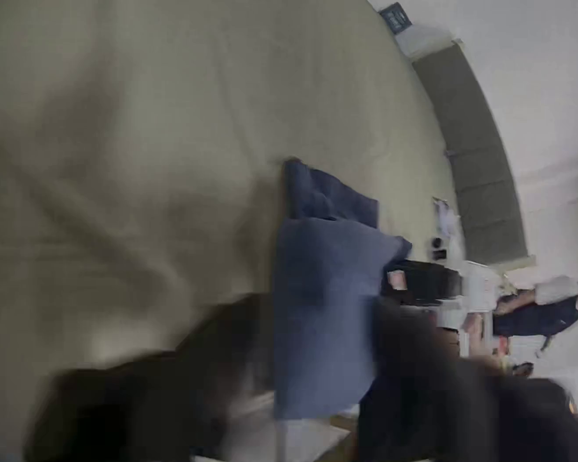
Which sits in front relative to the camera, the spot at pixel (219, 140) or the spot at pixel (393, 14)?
the spot at pixel (219, 140)
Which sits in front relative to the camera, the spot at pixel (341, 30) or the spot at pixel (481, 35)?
the spot at pixel (341, 30)
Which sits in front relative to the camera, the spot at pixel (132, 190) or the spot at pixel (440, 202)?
the spot at pixel (132, 190)
